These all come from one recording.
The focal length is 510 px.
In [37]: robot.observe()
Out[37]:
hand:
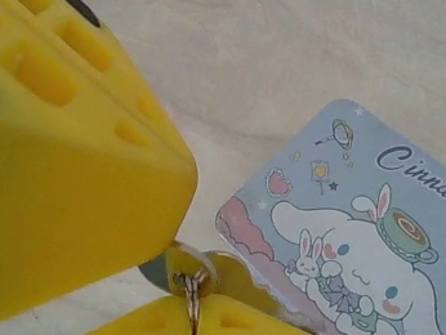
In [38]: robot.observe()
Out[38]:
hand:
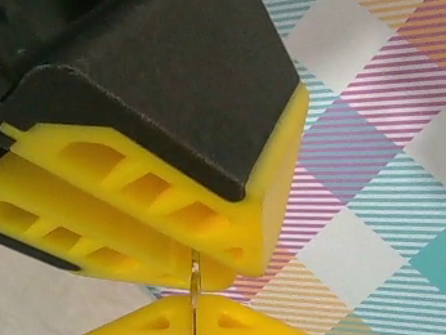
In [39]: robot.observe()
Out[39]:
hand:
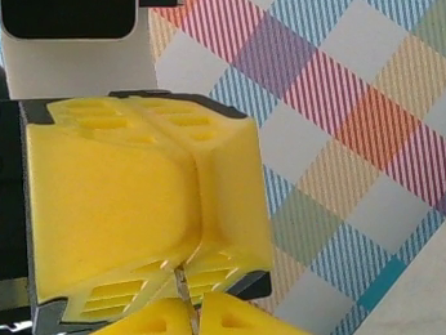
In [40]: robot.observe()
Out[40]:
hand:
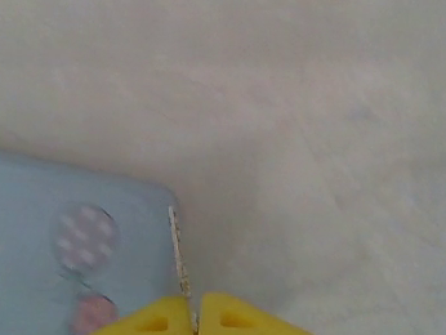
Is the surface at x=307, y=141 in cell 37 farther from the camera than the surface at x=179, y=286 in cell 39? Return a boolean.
True
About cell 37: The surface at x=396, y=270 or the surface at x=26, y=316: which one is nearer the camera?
The surface at x=396, y=270.
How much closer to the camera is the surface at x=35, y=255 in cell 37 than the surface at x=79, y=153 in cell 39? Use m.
0.028 metres.
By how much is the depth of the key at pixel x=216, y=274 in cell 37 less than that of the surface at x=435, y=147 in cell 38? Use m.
0.453 metres.
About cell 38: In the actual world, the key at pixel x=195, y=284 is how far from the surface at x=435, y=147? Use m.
0.499 metres.
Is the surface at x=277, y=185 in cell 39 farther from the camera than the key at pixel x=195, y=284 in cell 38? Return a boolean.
True
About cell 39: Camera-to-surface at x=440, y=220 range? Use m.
0.741 metres.
